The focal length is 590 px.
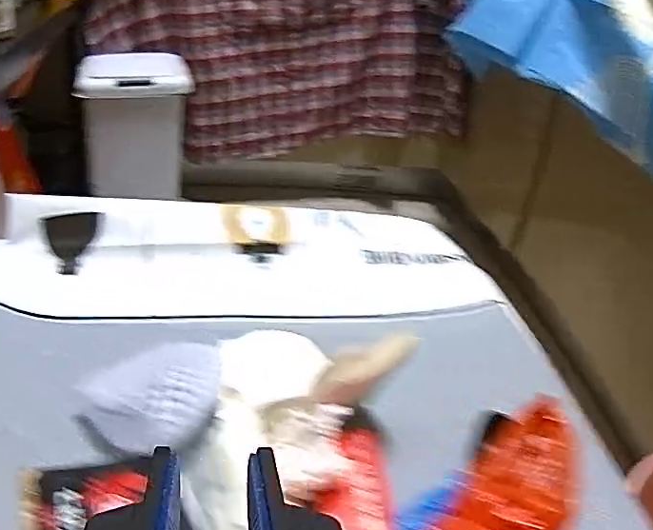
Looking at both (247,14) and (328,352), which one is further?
(247,14)

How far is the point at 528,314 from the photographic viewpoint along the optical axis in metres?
1.100

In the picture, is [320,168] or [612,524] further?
[320,168]

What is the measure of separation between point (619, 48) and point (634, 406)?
1.621ft

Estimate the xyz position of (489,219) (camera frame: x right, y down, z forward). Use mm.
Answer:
(340, -97, 1185)

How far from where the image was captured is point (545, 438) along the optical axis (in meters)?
0.253

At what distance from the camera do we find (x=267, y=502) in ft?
0.309

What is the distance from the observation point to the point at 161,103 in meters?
0.948

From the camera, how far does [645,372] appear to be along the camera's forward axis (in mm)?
739

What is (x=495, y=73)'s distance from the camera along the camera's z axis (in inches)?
44.40

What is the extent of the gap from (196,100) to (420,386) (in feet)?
2.991

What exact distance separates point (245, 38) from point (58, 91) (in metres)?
0.388

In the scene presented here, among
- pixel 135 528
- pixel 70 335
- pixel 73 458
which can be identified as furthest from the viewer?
pixel 70 335

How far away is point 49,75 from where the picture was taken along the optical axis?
1.017 metres

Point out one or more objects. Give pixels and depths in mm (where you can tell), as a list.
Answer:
- red snack wrapper (490, 516): 226 mm
- white foam net (153, 398)
- black sachet (81, 503)
- crumpled white paper (271, 384)

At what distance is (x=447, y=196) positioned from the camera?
4.672 ft

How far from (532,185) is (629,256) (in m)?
0.288

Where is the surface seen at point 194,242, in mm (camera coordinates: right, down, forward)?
(-112, -20, 494)
